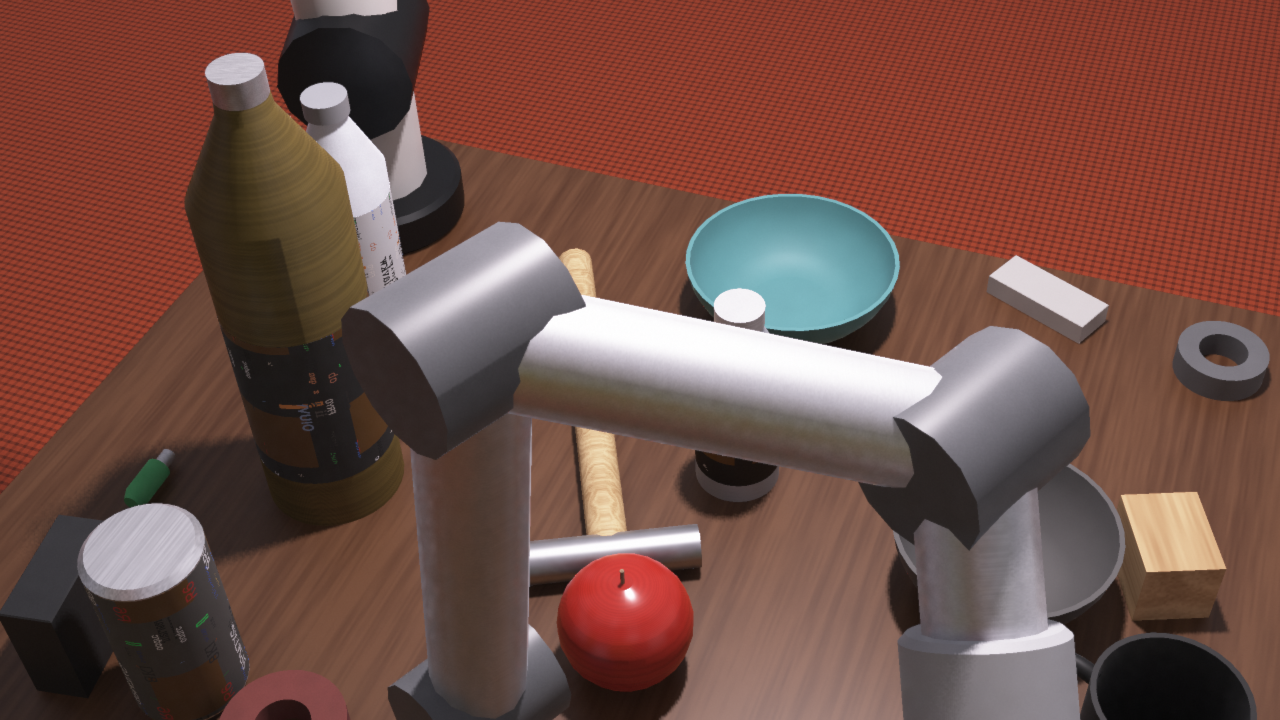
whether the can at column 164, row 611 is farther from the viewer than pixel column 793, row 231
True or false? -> false
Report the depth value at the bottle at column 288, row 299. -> approximately 84.5 cm
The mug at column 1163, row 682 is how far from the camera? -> approximately 81.5 cm
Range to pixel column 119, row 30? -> approximately 291.5 cm
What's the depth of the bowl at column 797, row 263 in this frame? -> approximately 113.6 cm
